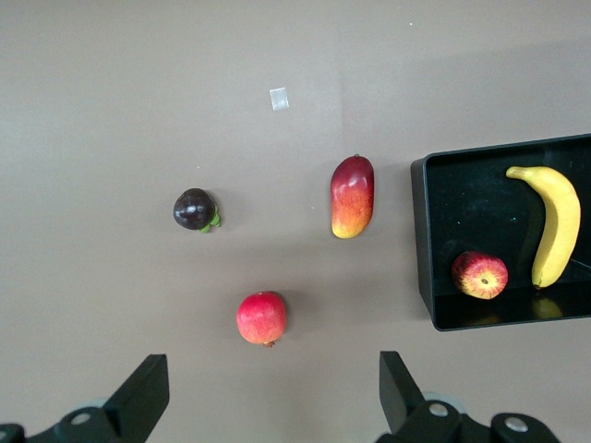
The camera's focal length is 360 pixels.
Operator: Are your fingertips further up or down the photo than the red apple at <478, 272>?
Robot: down
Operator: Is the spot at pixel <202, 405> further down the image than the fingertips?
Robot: yes
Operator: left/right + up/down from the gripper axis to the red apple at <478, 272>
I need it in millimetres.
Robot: right 270 / down 37
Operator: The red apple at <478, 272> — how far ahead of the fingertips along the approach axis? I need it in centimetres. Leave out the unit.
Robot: 34.9
